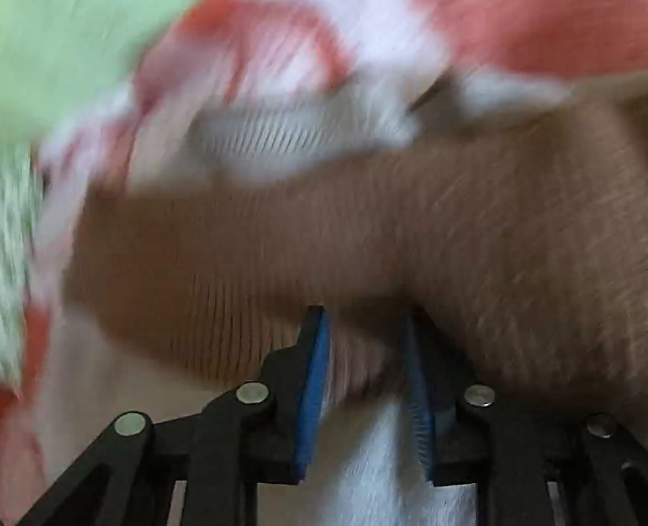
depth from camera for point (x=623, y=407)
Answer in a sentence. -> Its depth is about 6.4 centimetres.
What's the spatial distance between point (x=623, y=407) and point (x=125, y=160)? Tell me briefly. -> ~37.9 centimetres
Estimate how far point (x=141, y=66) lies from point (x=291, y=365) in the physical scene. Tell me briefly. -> roughly 26.1 centimetres
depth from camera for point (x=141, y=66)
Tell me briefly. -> Depth: 25.2 centimetres.
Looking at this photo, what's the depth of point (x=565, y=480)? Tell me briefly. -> Close to 6.4 centimetres.
